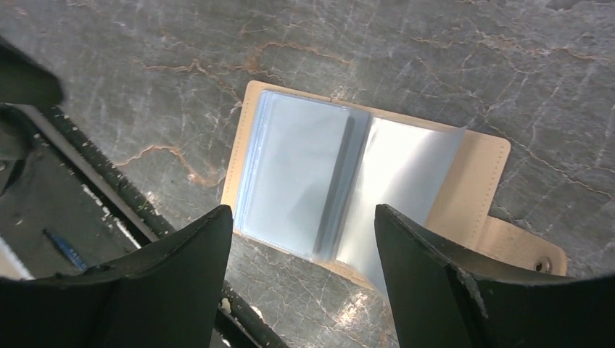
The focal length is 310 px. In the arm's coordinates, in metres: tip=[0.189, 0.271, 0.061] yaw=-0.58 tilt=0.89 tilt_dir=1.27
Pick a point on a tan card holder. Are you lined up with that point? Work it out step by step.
Tan card holder: pixel (460, 221)
Going straight down, the gripper lands at: (325, 201)
Gap right in the picture ≈ 0.075 m
Gap up in the picture ≈ -0.011 m
Picture right, in the arm's axes = (cos(yaw), sin(yaw)) = (cos(-0.58), sin(-0.58)) = (0.836, -0.548)
Picture up, in the arm's axes = (-sin(yaw), cos(yaw)) = (0.548, 0.836)
Move = gap right × picture right + gap up × picture up = 0.075 × (0.836, -0.548) + (-0.011) × (0.548, 0.836) = (0.057, -0.050) m
Target = tip + move = (0.189, 0.271) + (0.057, -0.050) = (0.246, 0.221) m
Length of the move = √(0.057² + (-0.050)²) = 0.076 m
Lined up (within 0.02 m)? 0.076 ≥ 0.02, so no
